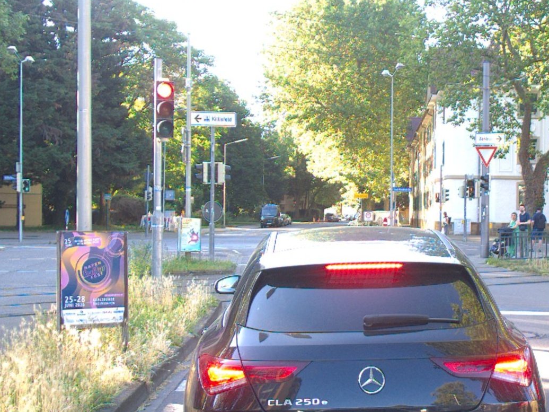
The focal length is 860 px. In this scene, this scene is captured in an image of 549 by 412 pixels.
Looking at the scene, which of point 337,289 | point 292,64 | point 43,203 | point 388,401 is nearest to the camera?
point 388,401

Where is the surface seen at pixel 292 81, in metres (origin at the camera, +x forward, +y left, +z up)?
(65.62, -1.38, 9.08)

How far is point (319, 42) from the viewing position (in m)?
63.5

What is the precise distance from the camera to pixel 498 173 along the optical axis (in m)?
57.3

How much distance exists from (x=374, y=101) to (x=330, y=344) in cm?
6061

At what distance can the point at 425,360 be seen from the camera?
358cm

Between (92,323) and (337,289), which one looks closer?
(337,289)

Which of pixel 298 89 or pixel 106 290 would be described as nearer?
pixel 106 290

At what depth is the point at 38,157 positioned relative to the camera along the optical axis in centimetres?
5571

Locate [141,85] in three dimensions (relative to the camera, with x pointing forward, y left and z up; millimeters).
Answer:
(62521, 9455, 8202)

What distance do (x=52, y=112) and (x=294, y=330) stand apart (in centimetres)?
5458

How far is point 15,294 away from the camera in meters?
17.2

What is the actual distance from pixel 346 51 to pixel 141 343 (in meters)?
57.6

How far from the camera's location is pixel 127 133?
6247 cm

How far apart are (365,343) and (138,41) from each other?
61.8 metres

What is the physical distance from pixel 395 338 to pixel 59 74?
5641 cm

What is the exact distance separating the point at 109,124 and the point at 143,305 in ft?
172

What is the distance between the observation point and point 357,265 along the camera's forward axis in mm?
4068

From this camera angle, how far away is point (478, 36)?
47926mm

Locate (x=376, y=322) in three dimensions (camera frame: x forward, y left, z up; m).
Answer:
(3.66, -0.44, -0.48)

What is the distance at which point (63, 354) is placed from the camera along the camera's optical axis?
7780 millimetres

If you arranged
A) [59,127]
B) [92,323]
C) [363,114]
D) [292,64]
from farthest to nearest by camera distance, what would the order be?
[292,64] > [363,114] > [59,127] > [92,323]

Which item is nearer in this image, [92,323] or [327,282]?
[327,282]
